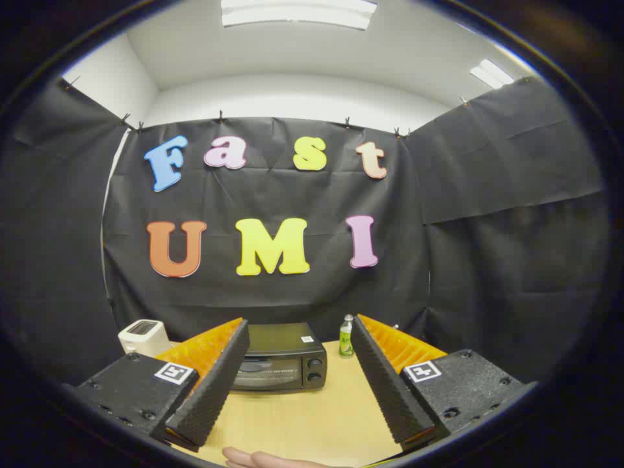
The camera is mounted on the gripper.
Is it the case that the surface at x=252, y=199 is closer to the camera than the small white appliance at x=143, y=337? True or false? False.
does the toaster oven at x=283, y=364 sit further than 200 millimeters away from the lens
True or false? True.
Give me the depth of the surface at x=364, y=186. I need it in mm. 1135
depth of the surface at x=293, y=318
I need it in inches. 35.7
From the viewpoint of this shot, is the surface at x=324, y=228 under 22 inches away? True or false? False.
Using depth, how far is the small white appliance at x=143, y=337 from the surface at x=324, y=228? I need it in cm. 95.6
